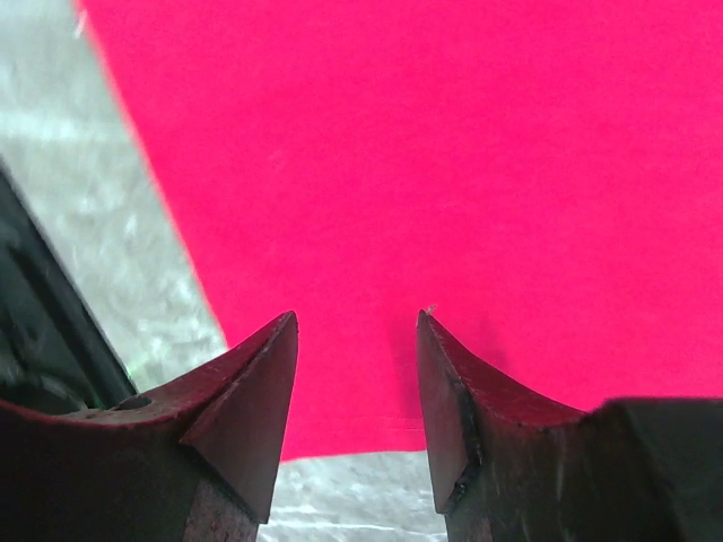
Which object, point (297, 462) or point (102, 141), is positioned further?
point (297, 462)

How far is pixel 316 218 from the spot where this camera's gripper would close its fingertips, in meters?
0.071

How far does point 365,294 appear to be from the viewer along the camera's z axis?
0.214 meters

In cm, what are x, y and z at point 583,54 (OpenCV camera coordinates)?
(8.1, -8.1, 16.6)

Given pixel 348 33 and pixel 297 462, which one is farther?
pixel 297 462

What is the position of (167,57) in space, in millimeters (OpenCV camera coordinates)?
(-86, -90, 186)

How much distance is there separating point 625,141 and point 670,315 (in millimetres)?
83

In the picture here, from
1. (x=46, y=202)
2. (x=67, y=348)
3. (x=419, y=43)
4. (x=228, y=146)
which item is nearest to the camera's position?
(x=419, y=43)

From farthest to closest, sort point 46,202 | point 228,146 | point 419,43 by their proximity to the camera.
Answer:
point 46,202
point 228,146
point 419,43

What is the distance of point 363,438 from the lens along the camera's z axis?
24.4cm

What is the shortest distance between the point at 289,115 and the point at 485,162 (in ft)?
0.278

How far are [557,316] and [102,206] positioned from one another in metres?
0.224

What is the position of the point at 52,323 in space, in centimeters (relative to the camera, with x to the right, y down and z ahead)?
(-17.1, 3.0, 23.6)

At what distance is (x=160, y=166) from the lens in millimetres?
204

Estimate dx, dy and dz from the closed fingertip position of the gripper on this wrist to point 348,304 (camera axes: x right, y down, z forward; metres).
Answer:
(-0.005, -0.001, 0.068)

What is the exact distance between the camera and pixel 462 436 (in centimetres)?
7.1

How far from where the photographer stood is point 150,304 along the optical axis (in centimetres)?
23.2

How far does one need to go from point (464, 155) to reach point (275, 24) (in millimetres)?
93

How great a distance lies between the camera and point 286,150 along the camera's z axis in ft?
0.637

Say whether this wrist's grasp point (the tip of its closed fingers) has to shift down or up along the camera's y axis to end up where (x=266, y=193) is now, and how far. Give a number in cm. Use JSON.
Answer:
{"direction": "up", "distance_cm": 5.3}

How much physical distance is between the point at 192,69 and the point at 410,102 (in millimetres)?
93

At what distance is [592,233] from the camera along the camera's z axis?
0.190 meters

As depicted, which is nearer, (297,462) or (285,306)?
(285,306)

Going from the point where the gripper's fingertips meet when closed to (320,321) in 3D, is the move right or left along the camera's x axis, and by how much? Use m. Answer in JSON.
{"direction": "left", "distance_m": 0.020}

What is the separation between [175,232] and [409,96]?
5.01 inches

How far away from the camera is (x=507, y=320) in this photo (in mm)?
209

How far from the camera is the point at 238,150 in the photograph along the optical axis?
0.197 metres
